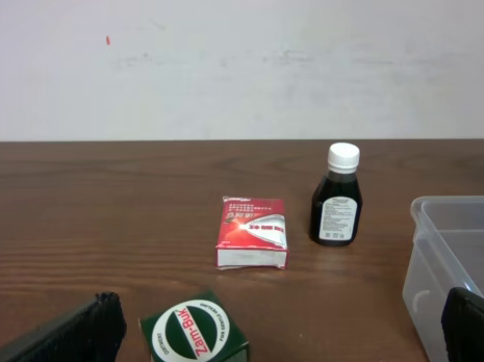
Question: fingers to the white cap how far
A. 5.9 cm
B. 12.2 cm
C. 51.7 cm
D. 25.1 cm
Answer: D

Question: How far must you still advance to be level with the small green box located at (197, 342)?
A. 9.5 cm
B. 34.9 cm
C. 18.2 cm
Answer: A

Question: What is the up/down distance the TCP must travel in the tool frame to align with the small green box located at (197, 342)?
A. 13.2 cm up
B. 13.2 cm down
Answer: B

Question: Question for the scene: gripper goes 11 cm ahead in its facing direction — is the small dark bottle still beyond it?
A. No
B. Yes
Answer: B

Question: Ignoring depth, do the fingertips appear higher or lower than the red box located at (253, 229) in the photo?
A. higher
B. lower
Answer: B

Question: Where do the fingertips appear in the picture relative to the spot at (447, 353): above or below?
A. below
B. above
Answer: B

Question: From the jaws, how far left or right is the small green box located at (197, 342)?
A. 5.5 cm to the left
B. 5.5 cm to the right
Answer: A

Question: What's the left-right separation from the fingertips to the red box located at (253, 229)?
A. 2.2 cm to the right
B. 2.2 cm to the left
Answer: B

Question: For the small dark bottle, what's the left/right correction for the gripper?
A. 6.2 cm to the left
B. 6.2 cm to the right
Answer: B

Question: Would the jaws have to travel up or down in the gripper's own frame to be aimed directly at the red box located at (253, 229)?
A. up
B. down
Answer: B

